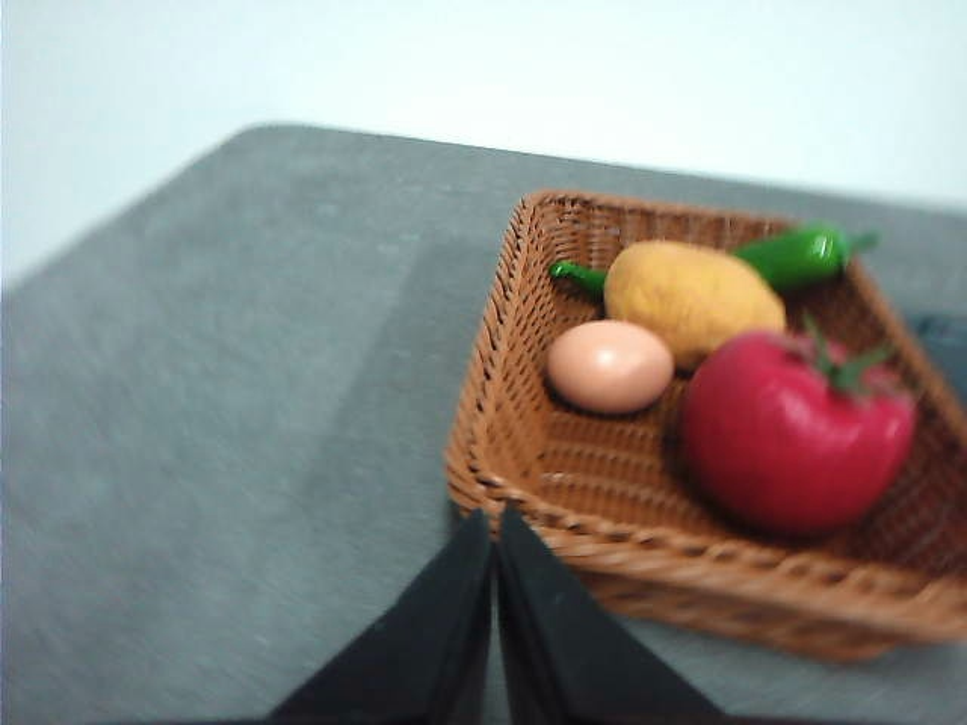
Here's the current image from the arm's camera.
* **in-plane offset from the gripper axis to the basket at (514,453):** 0.01 meters right, 0.06 meters down
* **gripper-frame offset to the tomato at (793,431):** 0.10 meters right, 0.03 meters down, 0.11 meters forward
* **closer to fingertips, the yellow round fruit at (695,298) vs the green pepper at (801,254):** the yellow round fruit
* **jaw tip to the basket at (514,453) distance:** 0.14 meters
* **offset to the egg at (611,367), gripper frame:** 0.05 meters right, 0.04 meters down, 0.18 meters forward
